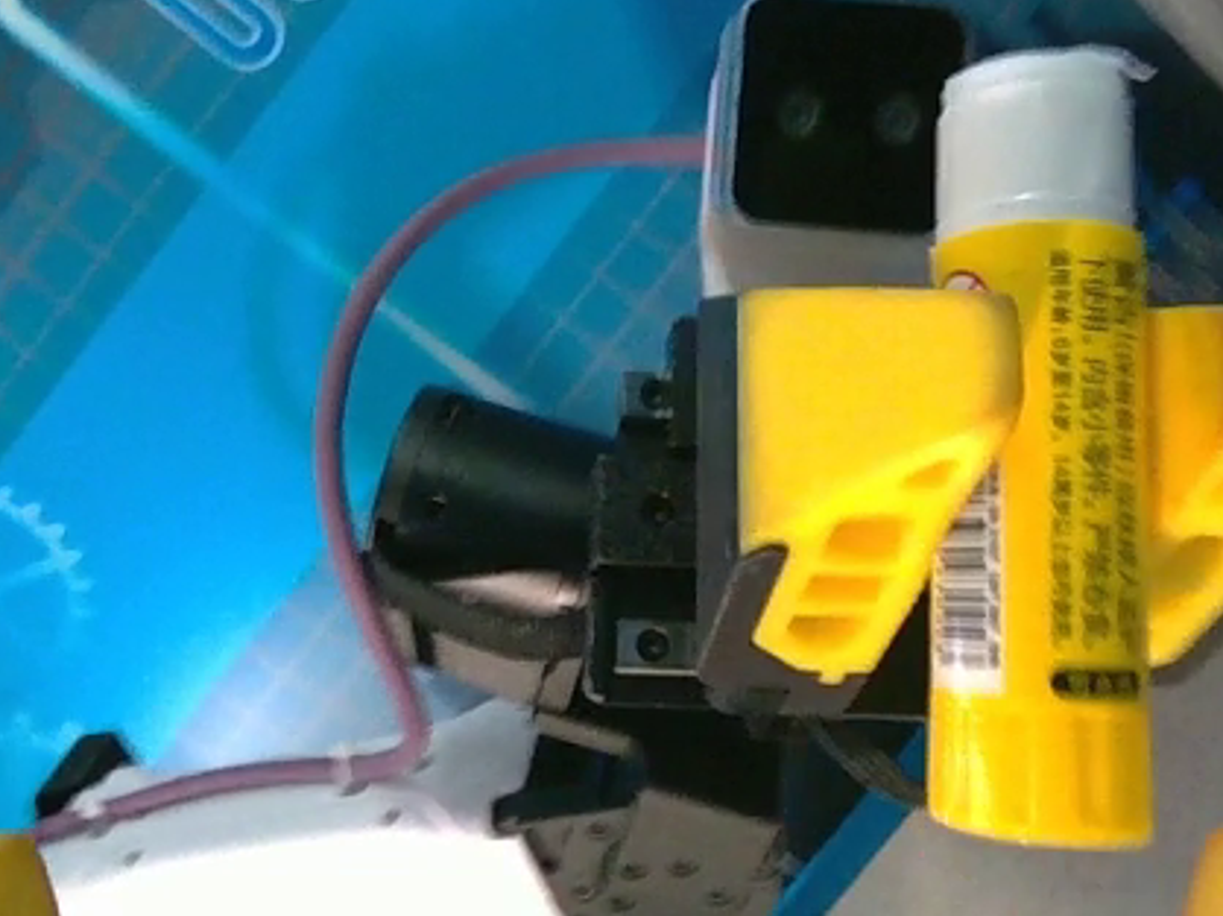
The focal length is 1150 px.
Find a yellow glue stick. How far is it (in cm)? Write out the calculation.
Position in the image: (1043, 621)
Opposite edges: (1040, 51), (1040, 844)
Apparent span = 844 - 51 = 793 px
True span ~ 9.5 cm
Distance = focal length * true span / apparent span = 1150 * 9.5 / 793 = 13.8 cm
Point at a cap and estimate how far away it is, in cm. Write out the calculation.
Position in the image: (1037, 124)
Opposite edges: (937, 144), (1130, 144)
Apparent span = 1130 - 937 = 193 px
True span ~ 2.3 cm
Distance = focal length * true span / apparent span = 1150 * 2.3 / 193 = 13.7 cm
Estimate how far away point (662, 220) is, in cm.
74.0
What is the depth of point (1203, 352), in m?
0.13
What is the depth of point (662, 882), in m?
0.29
